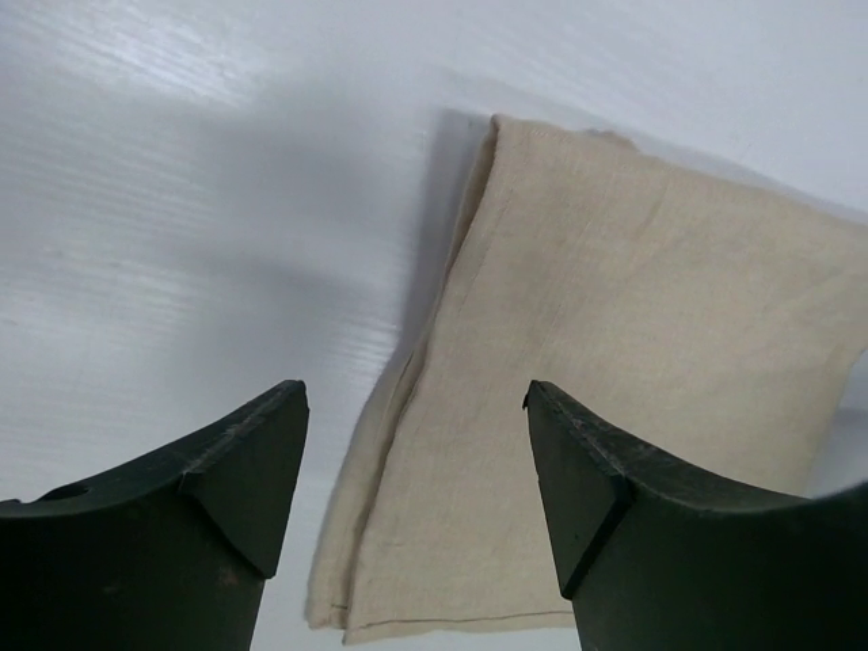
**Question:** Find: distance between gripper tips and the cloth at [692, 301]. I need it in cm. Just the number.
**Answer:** 16.3

